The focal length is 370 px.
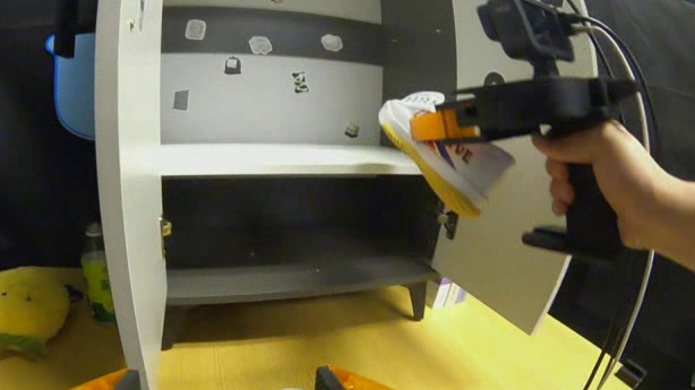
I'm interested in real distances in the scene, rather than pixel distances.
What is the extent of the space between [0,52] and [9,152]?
0.916 ft

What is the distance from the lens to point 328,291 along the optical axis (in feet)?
1.674

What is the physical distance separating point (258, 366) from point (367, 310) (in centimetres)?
26.0

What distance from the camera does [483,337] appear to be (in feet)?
2.017

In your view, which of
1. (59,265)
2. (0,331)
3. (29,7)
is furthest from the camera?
(59,265)

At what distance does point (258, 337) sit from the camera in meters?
0.526

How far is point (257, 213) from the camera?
718mm

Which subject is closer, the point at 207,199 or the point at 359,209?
the point at 207,199

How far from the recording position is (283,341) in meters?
0.526

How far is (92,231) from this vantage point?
1.543ft

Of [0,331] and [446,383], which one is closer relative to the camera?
[0,331]

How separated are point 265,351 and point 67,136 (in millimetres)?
657

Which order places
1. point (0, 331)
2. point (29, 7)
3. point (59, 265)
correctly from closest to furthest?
point (0, 331) < point (29, 7) < point (59, 265)

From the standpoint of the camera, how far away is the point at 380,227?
0.787 meters

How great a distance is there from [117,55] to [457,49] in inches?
20.61

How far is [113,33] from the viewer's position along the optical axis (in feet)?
0.508

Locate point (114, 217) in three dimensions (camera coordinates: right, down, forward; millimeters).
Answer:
(-137, 15, 183)

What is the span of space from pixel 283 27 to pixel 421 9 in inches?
11.09

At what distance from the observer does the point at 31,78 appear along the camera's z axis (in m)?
0.524

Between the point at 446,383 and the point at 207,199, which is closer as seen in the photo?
the point at 446,383

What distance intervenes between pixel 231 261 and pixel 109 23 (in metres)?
0.461

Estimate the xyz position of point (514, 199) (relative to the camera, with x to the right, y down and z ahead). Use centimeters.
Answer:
(23.2, 0.5, 45.8)

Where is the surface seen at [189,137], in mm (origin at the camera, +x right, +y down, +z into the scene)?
(-301, -131, 646)
